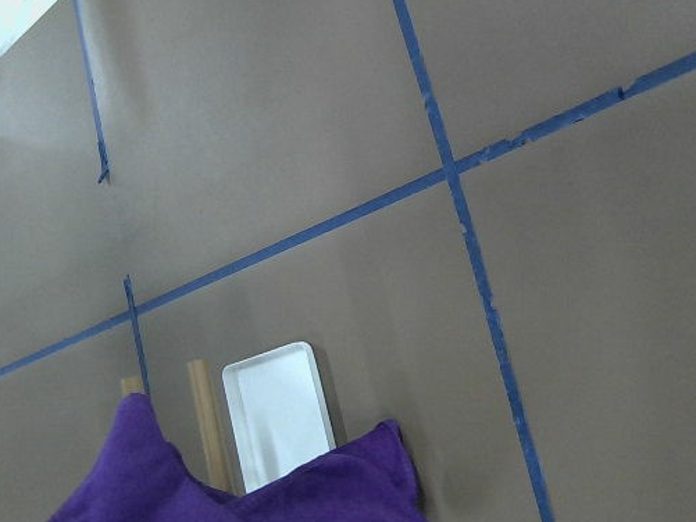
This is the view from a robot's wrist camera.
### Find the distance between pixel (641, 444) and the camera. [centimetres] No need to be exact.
~39 cm

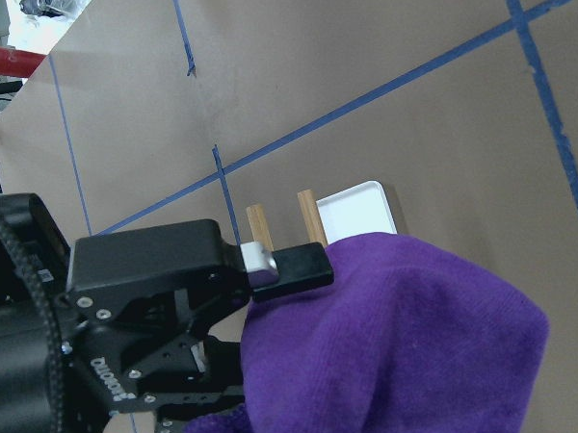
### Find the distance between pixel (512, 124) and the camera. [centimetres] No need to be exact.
~39 cm

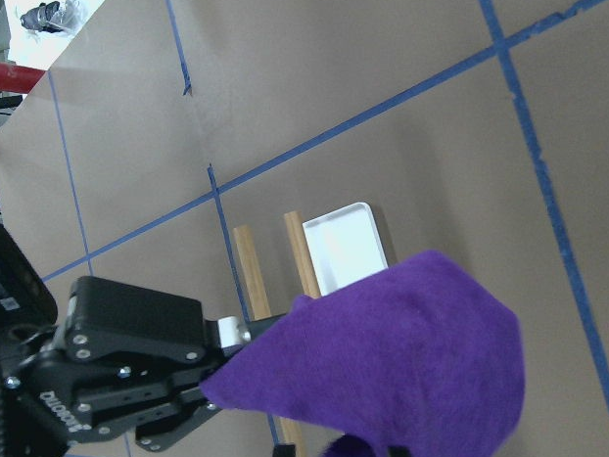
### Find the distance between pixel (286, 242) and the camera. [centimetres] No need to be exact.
~57 cm

